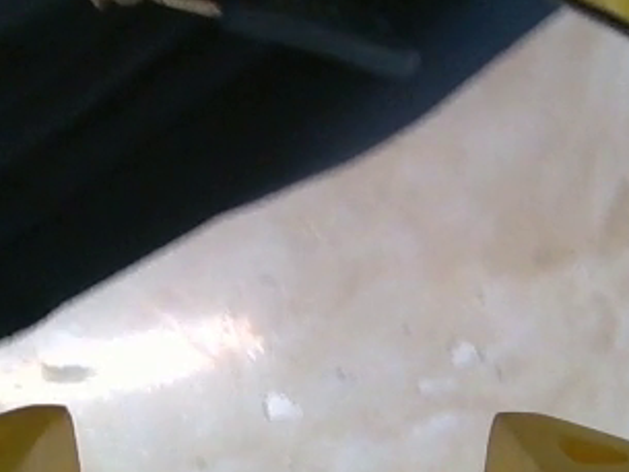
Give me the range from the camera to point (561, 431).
About 88 mm.

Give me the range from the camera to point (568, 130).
About 191 mm.

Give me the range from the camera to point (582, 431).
About 89 mm.

